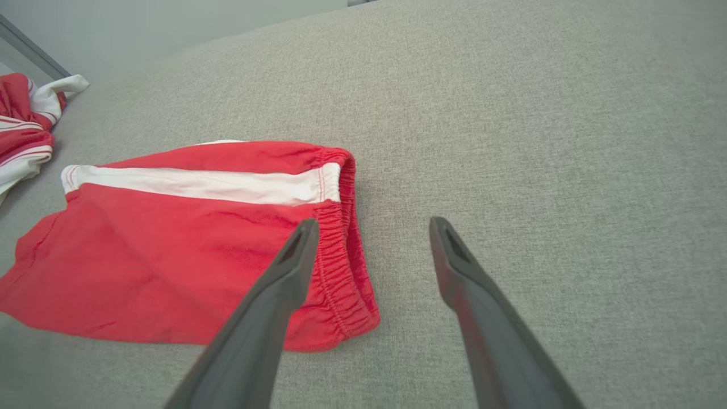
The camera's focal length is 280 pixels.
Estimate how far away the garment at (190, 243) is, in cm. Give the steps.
Physical size ~ 15.6 cm
Edges: (188, 342), (192, 146)
Size in the image = sqrt((192 - 188)**2 + (342 - 146)**2) = 196 px
Depth = focal length * physical size / size in the image = 280 * 15.6 / 196 = 22.3 cm
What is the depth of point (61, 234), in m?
0.255
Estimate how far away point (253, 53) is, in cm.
35.0
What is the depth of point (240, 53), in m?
0.358
